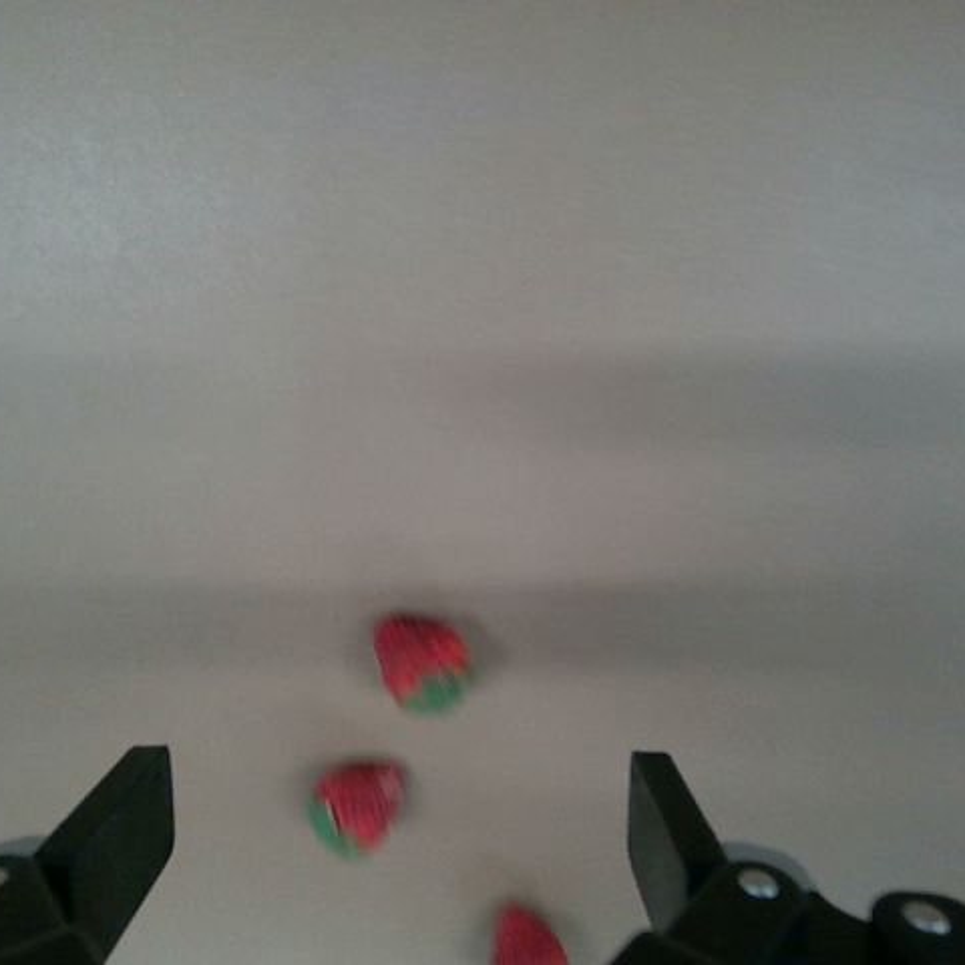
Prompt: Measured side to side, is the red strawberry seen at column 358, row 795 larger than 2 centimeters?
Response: Yes.

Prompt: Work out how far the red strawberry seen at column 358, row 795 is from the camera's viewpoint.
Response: Around 291 millimeters.

